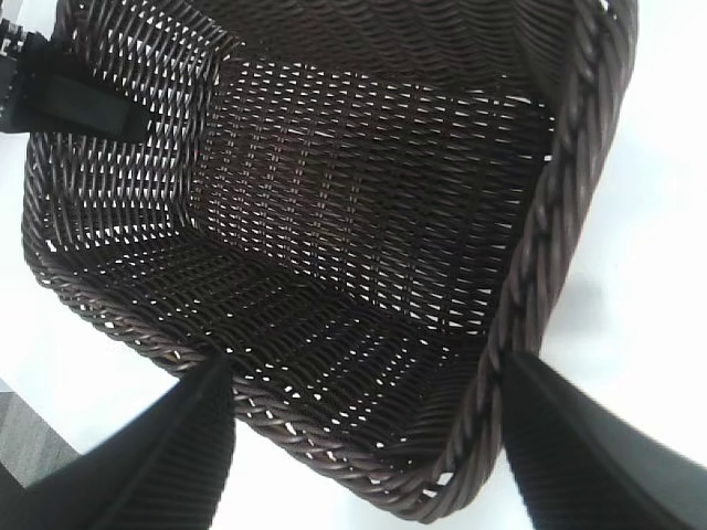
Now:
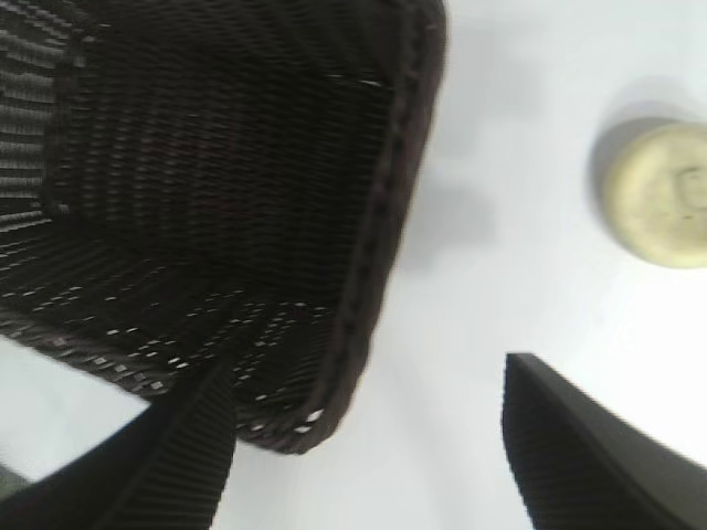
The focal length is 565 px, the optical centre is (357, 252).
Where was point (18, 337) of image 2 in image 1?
[138, 345]
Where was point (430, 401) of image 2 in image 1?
hidden
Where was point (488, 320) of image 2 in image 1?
[651, 407]
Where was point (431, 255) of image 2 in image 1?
[581, 321]
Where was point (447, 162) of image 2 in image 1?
[608, 218]
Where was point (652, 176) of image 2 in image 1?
out of view
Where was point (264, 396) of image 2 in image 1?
[383, 445]
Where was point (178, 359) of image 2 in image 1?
[291, 388]
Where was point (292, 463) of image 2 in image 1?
out of view
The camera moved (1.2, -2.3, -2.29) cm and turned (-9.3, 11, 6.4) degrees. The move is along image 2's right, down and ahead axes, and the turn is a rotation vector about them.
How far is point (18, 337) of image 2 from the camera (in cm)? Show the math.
Same point in image 1: (138, 345)
Lens distortion: small
Without the rotation = (138, 345) rotated by (9.3, -11, -6.4) degrees = (15, 289)
Shift in y = 289 - 337 = -48 px
Pixels from centre = 289 - 252 = 37 px
Depth = (focal length * move down - pixels from centre * move ahead) / shift = (565 * (-2.3) - 37 * (-2.29)) / (-48) = (-1299.5 - (-84.73)) / (-48) = -1214.77 / (-48) = 25.3 cm
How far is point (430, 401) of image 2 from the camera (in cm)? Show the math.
Same point in image 1: hidden, so can't triangulate
Estimated depth ≈ 30.2 cm
